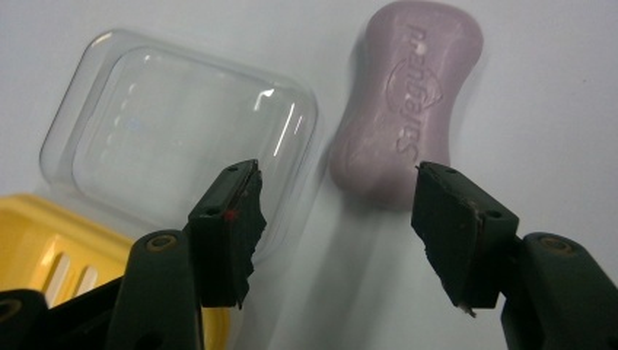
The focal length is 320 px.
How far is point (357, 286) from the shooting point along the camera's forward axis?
15.0 centimetres

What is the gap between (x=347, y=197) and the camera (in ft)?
0.512

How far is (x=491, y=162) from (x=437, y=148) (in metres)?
0.043

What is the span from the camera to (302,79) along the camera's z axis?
168 mm

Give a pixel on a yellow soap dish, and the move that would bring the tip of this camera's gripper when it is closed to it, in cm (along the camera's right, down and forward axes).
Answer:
[51, 248], offset (-14.4, 3.1, 5.0)

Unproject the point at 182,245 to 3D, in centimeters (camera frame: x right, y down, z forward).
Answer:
(-2.7, 1.5, 6.7)

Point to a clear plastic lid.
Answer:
[181, 139]

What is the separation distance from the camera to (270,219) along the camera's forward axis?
0.160 meters

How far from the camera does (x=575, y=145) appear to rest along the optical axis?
144 mm

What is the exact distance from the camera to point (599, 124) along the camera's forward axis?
0.471ft

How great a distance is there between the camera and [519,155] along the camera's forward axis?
147 mm

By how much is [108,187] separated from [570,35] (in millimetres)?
249

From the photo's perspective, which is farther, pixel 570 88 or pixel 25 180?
pixel 25 180

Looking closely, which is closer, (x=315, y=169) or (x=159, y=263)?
(x=159, y=263)

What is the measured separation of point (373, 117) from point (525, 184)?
0.080 meters

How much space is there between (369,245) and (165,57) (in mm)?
153

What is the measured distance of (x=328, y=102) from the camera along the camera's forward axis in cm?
16.4

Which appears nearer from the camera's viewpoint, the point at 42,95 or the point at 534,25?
the point at 534,25

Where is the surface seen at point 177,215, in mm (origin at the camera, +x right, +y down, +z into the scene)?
(-70, 21, 167)
